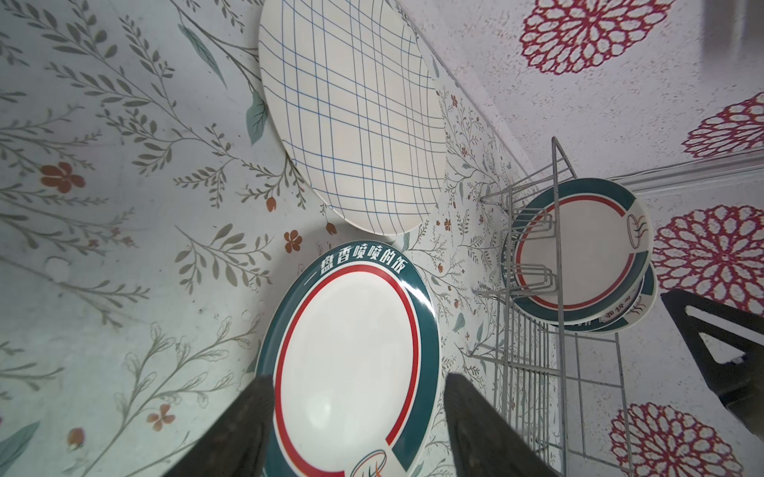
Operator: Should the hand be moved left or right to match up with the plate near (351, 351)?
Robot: left
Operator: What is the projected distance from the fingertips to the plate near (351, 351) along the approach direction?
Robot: 4.0 inches
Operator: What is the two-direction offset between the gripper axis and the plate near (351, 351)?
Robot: left: 0.4 inches, then down: 3.9 inches
